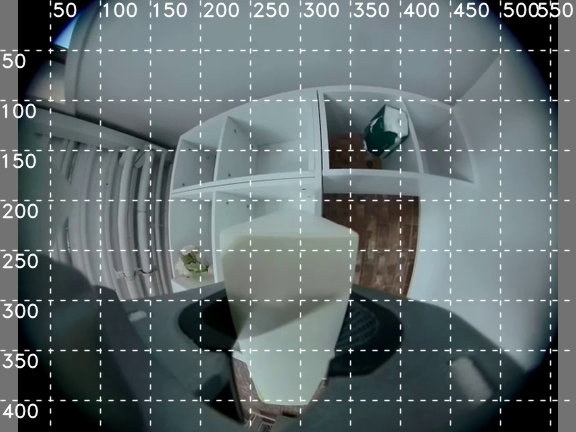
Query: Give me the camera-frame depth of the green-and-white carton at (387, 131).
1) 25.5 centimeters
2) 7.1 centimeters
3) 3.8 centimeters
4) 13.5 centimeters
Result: 1
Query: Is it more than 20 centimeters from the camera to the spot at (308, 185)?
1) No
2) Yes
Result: 2
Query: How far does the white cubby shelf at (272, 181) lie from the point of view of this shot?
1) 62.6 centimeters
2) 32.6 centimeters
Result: 2
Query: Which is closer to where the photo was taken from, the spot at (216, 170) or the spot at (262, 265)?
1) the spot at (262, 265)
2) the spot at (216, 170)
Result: 1
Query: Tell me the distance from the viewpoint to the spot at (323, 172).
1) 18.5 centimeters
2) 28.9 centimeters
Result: 2
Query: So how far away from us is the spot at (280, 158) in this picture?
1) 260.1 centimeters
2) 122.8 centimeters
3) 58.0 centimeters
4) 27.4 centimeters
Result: 3
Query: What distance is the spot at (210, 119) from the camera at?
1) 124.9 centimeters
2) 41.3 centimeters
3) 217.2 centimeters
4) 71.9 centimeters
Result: 2
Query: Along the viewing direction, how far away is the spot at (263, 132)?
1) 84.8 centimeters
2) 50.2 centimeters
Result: 2
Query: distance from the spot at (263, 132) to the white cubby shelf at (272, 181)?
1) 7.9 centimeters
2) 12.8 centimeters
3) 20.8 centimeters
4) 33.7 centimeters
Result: 4
